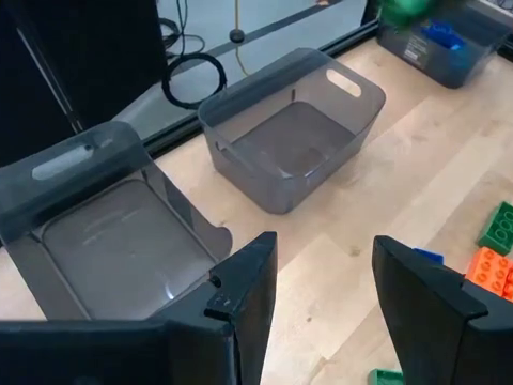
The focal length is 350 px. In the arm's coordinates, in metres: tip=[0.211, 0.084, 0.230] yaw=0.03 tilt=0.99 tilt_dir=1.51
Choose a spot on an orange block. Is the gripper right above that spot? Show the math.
Orange block: at (490, 265)
Where the gripper would land: (271, 380)
Error right in the picture ≈ 0.224 m
Error up in the picture ≈ 0.106 m
Picture right, in the arm's axes = (cos(yaw), sin(yaw)) = (cos(0.03), sin(0.03)) = (1.000, 0.030)
Picture up, in the arm's axes = (-sin(yaw), cos(yaw)) = (-0.030, 1.000)
Move = error right × picture right + error up × picture up = 0.224 × (1.000, 0.030) + 0.106 × (-0.030, 1.000) = (0.221, 0.113) m
Goal = tip + move = (0.211, 0.084) + (0.221, 0.113) = (0.432, 0.197) m
Distance to move = √(0.221² + 0.113²) = 0.248 m
Lined up (within 0.02 m)? 0.248 ≥ 0.02, so no
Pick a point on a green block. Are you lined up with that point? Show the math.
Green block: at (501, 229)
Where the gripper would land: (271, 380)
Error right in the picture ≈ 0.261 m
Error up in the picture ≈ 0.157 m
Picture right, in the arm's axes = (cos(yaw), sin(yaw)) = (cos(0.03), sin(0.03)) = (1.000, 0.030)
Picture up, in the arm's axes = (-sin(yaw), cos(yaw)) = (-0.030, 1.000)
Move = error right × picture right + error up × picture up = 0.261 × (1.000, 0.030) + 0.157 × (-0.030, 1.000) = (0.256, 0.165) m
Goal = tip + move = (0.211, 0.084) + (0.256, 0.165) = (0.467, 0.249) m
Distance to move = √(0.256² + 0.165²) = 0.305 m
Lined up (within 0.02 m)? 0.305 ≥ 0.02, so no
